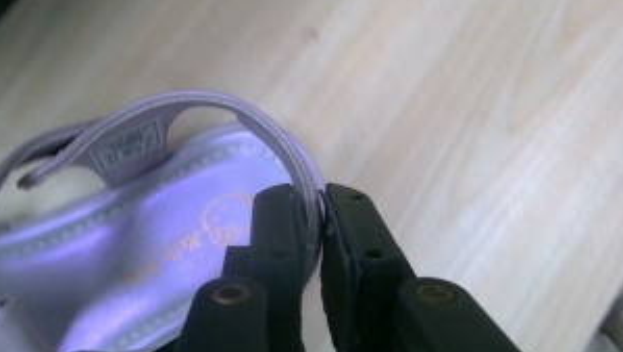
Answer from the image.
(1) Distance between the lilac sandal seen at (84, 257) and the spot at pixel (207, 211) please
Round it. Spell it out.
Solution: four centimetres
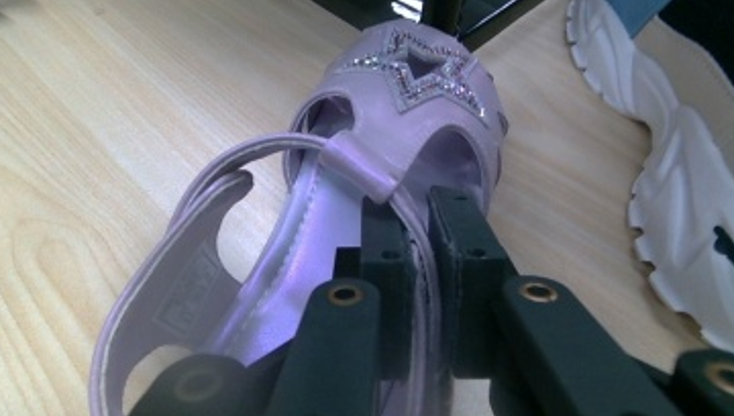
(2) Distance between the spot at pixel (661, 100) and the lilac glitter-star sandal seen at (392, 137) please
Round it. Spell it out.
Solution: thirteen centimetres
